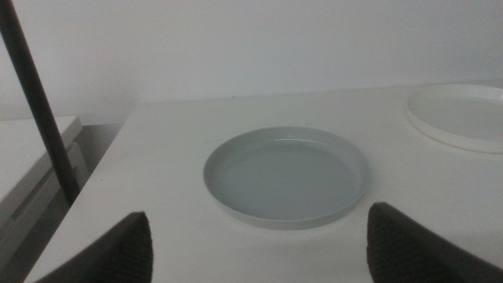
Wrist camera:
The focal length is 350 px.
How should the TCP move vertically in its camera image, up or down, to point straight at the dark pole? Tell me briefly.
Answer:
Up, in the image.
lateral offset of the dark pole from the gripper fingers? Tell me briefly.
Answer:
About 9.7 inches left.
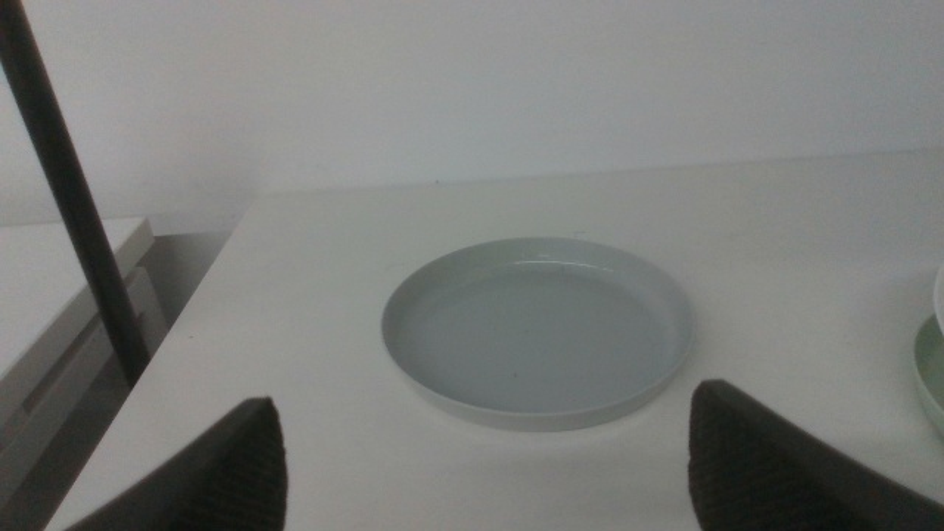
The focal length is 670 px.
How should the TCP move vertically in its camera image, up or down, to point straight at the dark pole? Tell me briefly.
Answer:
Up, in the image.
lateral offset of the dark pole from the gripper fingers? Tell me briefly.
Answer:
About 9.7 inches left.
